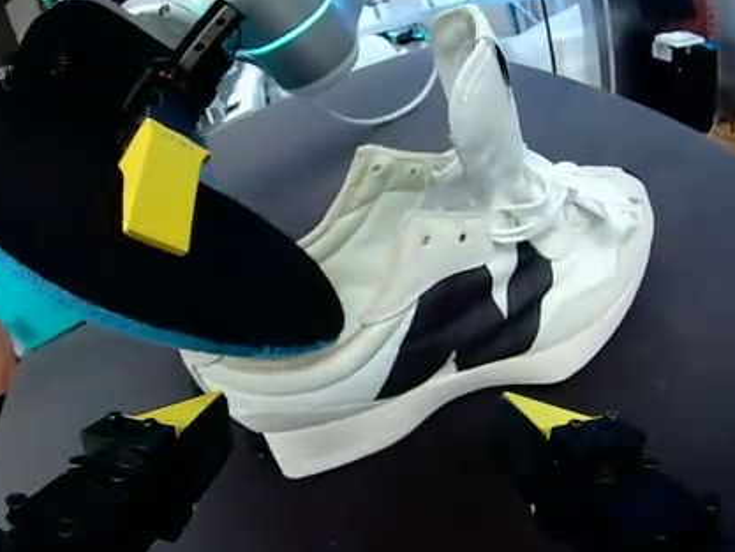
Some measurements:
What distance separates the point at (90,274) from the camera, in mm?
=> 69 mm
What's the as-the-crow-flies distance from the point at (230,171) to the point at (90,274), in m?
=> 0.562 m
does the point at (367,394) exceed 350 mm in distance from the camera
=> No
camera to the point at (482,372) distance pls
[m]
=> 0.170 m
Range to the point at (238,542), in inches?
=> 6.3 in
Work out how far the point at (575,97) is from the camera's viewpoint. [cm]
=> 41.7 cm
